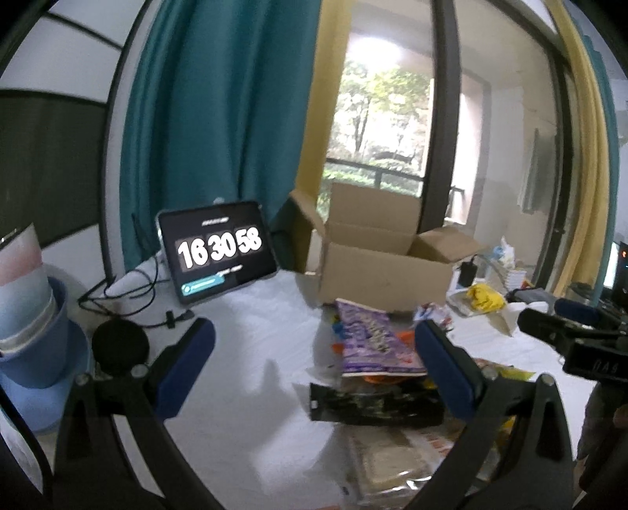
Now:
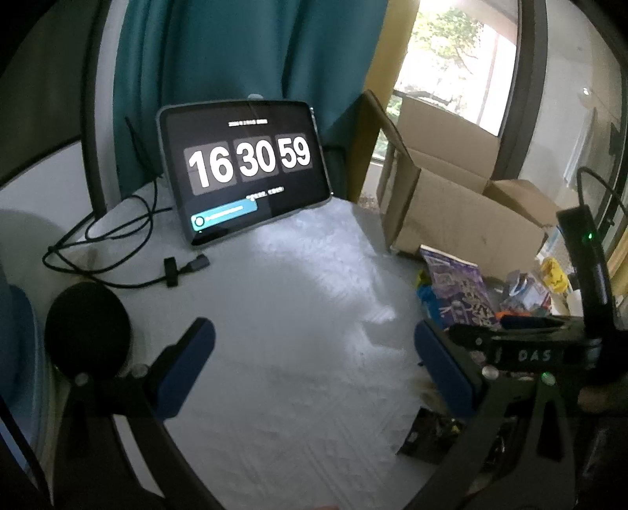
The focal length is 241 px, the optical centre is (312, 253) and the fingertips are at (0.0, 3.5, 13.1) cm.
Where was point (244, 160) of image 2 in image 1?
[213, 249]
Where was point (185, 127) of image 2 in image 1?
[174, 225]
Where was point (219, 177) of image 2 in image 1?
[197, 260]
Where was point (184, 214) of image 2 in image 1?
[177, 284]
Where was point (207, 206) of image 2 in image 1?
[191, 279]
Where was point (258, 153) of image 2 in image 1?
[223, 242]
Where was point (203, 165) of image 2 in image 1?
[187, 252]
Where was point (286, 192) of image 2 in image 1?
[244, 269]
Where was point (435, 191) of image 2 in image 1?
[341, 257]
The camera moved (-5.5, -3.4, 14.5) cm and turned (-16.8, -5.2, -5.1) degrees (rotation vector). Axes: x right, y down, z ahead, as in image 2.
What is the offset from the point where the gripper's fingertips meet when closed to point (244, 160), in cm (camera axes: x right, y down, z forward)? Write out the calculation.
Match in image 1: (213, 249)
Lens distortion: small
Without the rotation = (213, 249) rotated by (16.8, 5.2, 5.1) degrees = (237, 169)
Parallax in y = 169 - 160 = 9 px, too small to triangulate
Depth by eye ≈ 28.3 cm
Right of the camera ≈ -8.7 cm
Down from the camera ≈ -11.9 cm
Offset = (right, down, depth) - fingertips = (-8.7, -11.9, 28.3) - (0.0, 3.5, 13.1) = (-8.7, -15.4, 15.2) cm
Between the fingers? no
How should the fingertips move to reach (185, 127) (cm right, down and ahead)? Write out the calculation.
Match in image 1: (174, 225)
Lens distortion: too large to triangulate
Depth by eye ≈ 22.3 cm
Right of the camera ≈ -14.8 cm
Down from the camera ≈ -14.6 cm
Offset = (right, down, depth) - fingertips = (-14.8, -14.6, 22.3) - (0.0, 3.5, 13.1) = (-14.8, -18.1, 9.2) cm
Between the fingers? no
